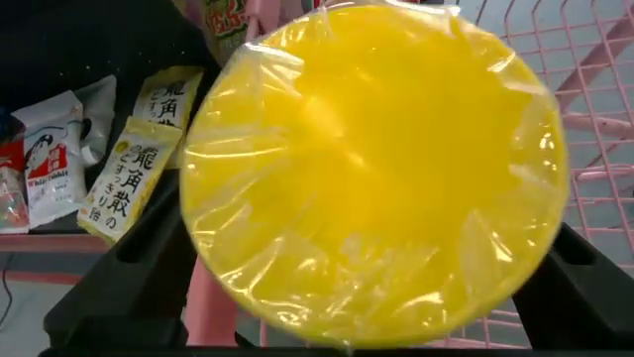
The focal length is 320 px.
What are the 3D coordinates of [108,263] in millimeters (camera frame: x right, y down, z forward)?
(-48, 19, 75)

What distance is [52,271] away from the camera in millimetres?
1080

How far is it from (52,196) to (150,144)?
0.197 meters

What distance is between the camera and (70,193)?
1.720 feet

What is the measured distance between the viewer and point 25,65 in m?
0.600

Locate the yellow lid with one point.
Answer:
(376, 170)

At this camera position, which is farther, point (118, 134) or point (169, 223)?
point (118, 134)

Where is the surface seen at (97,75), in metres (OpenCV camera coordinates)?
(-0.409, -0.194, 0.610)

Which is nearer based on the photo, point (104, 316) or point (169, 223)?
point (104, 316)

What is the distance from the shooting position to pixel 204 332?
150mm

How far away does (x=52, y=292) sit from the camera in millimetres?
1134

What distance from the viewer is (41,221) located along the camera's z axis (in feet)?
1.799

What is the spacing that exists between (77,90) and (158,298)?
724mm

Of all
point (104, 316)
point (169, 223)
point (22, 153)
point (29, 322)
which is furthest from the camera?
point (29, 322)

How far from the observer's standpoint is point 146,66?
1.885ft

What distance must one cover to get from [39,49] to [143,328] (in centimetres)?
70.6

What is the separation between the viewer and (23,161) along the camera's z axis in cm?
57.8

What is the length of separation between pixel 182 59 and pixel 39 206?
1.134 ft
